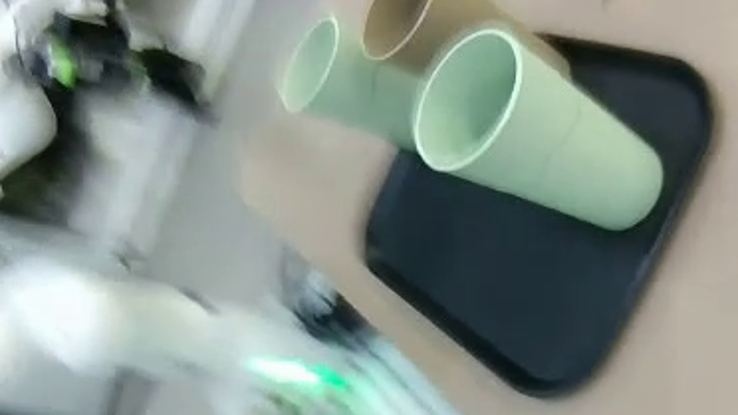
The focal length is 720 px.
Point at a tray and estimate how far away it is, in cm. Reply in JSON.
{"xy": [532, 286], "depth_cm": 54.4}
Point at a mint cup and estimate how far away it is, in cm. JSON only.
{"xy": [506, 124], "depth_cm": 36.9}
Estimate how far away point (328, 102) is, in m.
0.561
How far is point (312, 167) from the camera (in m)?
0.870
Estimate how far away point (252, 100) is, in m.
3.434
